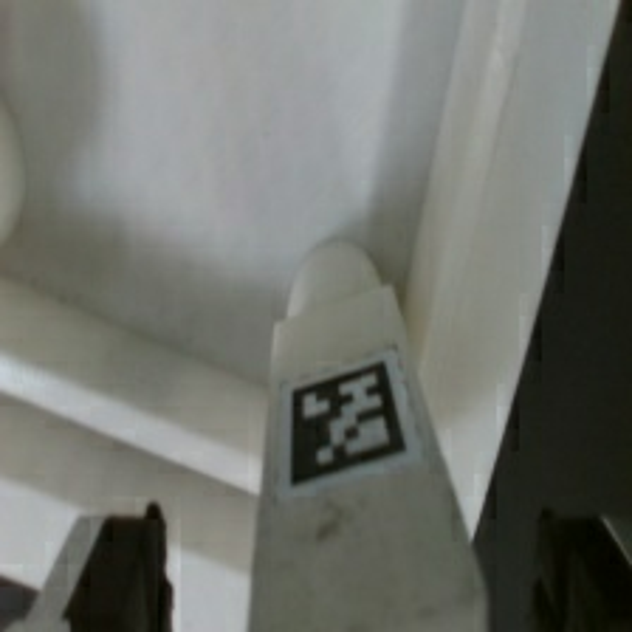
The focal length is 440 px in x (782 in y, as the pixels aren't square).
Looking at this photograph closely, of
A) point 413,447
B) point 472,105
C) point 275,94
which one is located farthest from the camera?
point 275,94

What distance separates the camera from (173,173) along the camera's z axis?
0.13m

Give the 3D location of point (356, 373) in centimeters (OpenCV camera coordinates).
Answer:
(0.8, 0.7, 9.4)

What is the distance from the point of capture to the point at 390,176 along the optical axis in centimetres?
13.6

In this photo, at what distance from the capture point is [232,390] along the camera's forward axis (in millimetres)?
142

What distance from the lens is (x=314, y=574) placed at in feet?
0.22

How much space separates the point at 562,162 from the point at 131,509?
0.13m

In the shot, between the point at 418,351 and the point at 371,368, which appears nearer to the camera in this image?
the point at 371,368

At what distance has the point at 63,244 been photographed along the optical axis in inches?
5.38

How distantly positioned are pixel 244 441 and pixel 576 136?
9.8 cm

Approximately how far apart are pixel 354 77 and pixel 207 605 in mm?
97

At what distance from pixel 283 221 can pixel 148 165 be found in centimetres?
4.1

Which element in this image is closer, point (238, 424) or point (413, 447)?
point (413, 447)

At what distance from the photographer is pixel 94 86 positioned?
0.419ft

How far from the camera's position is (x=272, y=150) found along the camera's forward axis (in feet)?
0.44

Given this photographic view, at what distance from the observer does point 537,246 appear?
11.5 cm

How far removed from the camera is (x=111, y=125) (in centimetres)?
13.0

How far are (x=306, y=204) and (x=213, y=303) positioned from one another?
0.114ft

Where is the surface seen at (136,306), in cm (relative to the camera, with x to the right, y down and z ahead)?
(-5.8, -0.1, 14.1)

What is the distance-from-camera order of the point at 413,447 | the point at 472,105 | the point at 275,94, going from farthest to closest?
the point at 275,94 → the point at 472,105 → the point at 413,447

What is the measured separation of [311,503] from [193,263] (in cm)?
8.0

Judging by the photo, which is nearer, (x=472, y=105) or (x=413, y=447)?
(x=413, y=447)

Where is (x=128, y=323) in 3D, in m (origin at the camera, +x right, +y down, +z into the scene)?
(-0.061, 0.002, 0.142)
